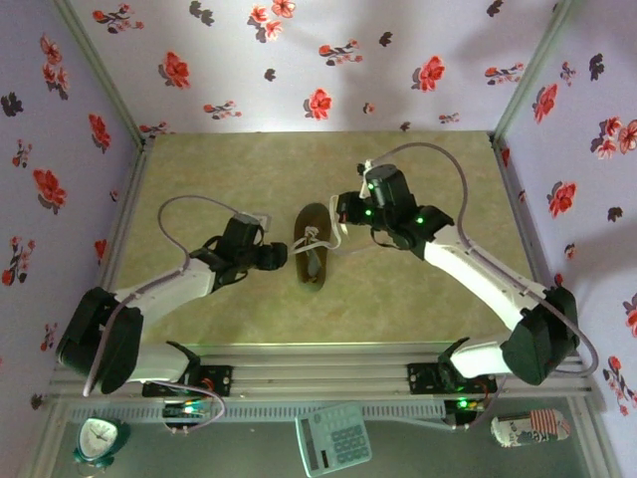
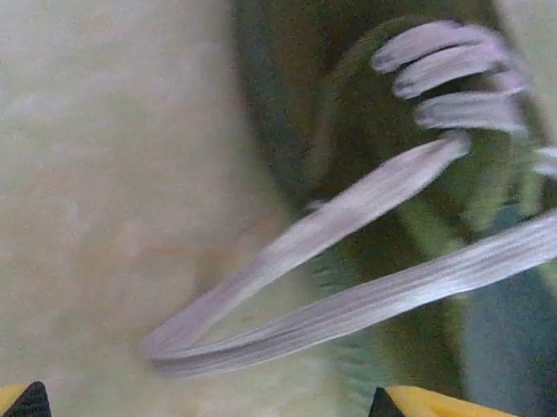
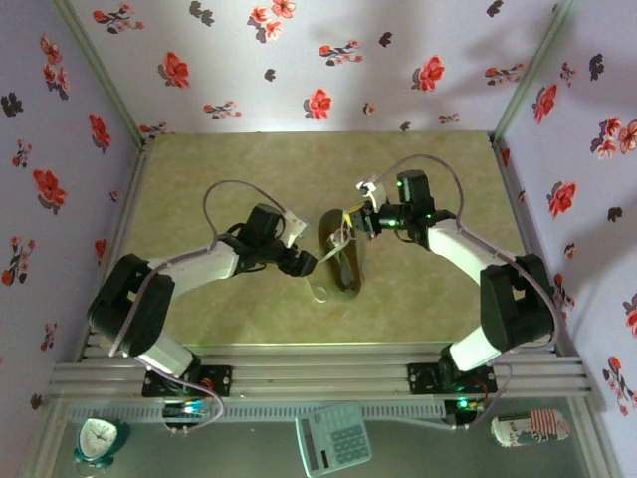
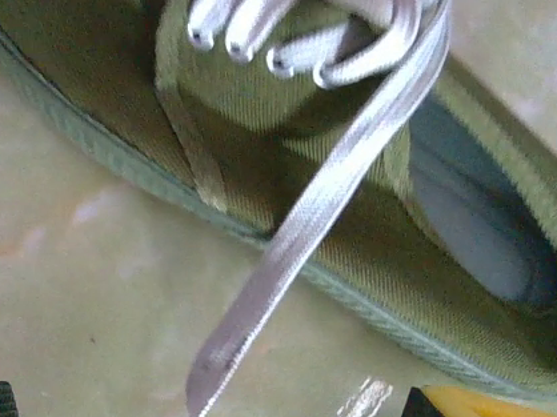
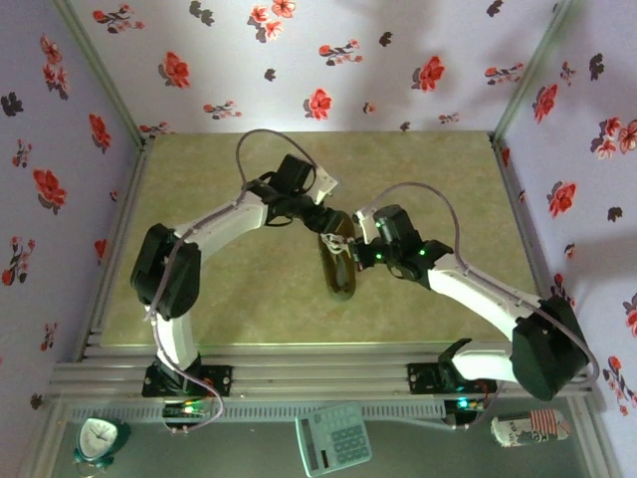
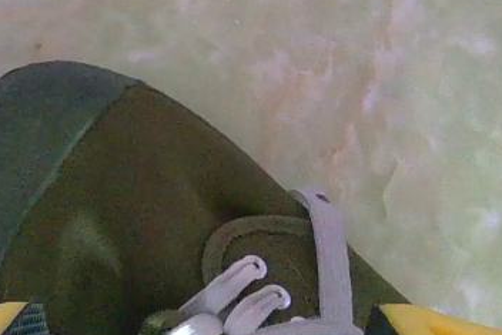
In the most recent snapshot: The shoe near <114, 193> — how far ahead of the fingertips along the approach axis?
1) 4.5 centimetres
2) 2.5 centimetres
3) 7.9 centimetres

3) 7.9 centimetres

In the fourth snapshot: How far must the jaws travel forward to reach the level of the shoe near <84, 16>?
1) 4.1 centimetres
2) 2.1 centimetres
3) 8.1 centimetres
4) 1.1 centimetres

3) 8.1 centimetres

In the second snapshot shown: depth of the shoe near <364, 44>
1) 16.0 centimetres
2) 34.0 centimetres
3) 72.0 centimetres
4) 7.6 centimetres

1) 16.0 centimetres

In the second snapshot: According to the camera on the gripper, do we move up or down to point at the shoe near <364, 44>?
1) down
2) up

2) up

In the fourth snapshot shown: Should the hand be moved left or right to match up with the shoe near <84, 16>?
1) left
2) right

1) left

